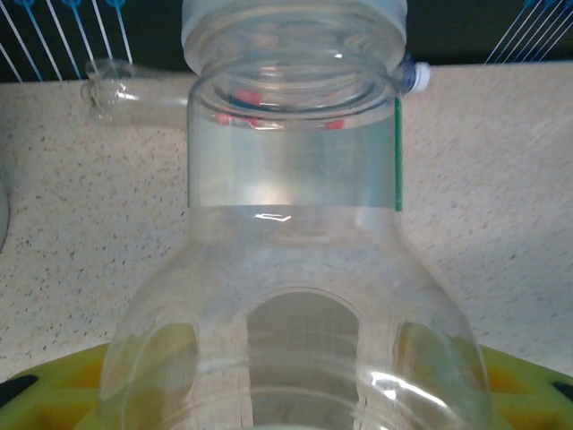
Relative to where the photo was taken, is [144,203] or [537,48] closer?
[144,203]

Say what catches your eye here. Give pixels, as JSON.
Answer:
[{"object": "clear bottle", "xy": [295, 269]}]

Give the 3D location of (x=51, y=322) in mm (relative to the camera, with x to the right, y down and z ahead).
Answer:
(-172, 78, 252)

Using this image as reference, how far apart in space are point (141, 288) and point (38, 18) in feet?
0.871

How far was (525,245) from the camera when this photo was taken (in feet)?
1.164

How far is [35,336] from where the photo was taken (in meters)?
0.246

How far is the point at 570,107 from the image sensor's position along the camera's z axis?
0.489 metres

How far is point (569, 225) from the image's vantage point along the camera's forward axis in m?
0.378

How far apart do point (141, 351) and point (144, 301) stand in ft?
0.661

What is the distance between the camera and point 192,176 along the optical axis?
327 mm

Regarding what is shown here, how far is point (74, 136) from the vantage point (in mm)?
334

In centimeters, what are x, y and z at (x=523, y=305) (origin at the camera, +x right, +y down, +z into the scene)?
(22.0, 8.4, 32.0)

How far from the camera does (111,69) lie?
0.323 metres

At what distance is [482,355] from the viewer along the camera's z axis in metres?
0.073

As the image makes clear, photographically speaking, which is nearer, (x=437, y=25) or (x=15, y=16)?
(x=15, y=16)

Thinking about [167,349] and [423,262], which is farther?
[423,262]

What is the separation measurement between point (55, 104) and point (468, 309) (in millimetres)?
445

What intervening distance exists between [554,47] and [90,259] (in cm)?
69.7
